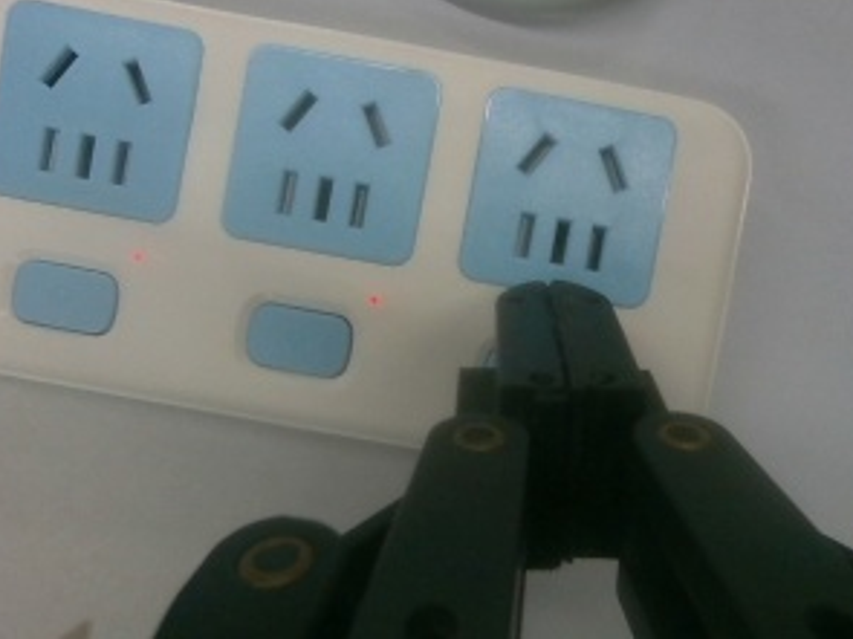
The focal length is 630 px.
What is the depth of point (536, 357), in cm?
8.0
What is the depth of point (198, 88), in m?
0.11
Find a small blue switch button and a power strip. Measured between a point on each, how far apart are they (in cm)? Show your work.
Small blue switch button: at (299, 336), depth ~ 10.9 cm
Power strip: at (238, 252), depth ~ 10.8 cm
Offset in the image plane ~ 1.8 cm
Depth offset = 10.9 - 10.8 = 0.1 cm
Distance = sqrt(offset in the image plane**2 + depth offset**2) = sqrt(1.8**2 + 0.1**2) = 1.8 cm
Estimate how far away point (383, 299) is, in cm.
10.9
